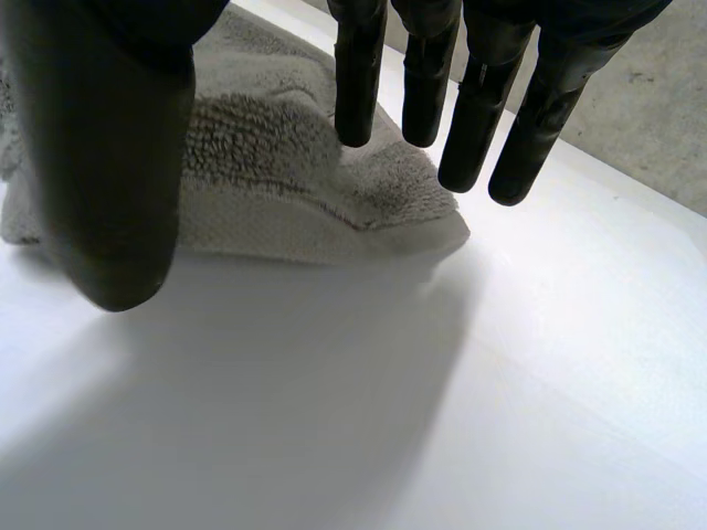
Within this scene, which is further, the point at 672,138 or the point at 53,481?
the point at 672,138

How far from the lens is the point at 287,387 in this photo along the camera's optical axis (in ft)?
0.482

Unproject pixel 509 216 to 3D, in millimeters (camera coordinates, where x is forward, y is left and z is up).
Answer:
(285, -105, 29)

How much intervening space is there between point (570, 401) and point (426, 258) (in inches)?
3.60

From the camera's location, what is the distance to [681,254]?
362 mm

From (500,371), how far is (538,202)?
0.179 meters

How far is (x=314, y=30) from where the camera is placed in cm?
55.0

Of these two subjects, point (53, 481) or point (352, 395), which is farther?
point (352, 395)

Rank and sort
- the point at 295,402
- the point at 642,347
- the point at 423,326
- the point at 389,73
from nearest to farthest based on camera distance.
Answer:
1. the point at 295,402
2. the point at 423,326
3. the point at 642,347
4. the point at 389,73

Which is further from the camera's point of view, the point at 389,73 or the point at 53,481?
the point at 389,73

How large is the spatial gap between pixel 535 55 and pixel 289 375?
0.596m

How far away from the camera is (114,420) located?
12.3 cm

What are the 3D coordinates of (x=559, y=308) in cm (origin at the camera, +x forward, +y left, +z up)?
(23.5, -11.4, -2.6)

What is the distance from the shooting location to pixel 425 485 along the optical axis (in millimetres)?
146

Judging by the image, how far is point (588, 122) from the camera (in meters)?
0.589

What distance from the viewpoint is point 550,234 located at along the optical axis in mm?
287

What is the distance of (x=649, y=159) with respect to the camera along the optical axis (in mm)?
579

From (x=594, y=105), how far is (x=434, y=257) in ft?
1.650

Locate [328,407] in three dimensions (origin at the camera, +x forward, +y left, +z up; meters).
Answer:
(0.148, 0.007, -0.050)

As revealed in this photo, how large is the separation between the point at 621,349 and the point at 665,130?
471 millimetres

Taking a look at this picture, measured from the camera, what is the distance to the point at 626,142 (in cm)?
58.1

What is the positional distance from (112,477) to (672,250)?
41.9cm

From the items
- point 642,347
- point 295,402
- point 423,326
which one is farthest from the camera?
point 642,347
